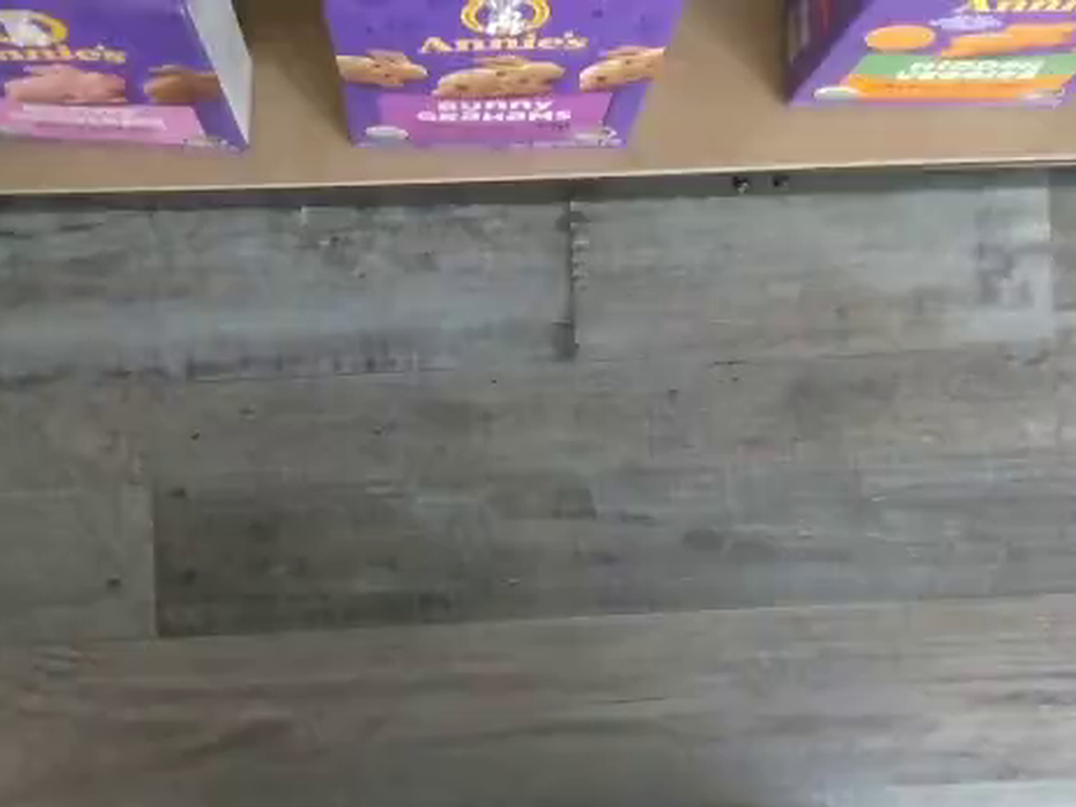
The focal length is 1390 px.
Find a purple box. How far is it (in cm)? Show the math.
Location: (437, 70)
Edge pixels: (342, 74), (657, 74)
Span in pixels = 657 − 342 = 315 px
True span ≈ 13.5 cm
Depth = focal length × true span ÷ span in pixels = 1390 × 13.5 ÷ 315 = 59.6 cm
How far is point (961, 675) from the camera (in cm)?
77.3
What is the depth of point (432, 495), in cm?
77.9
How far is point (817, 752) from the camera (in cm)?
77.4
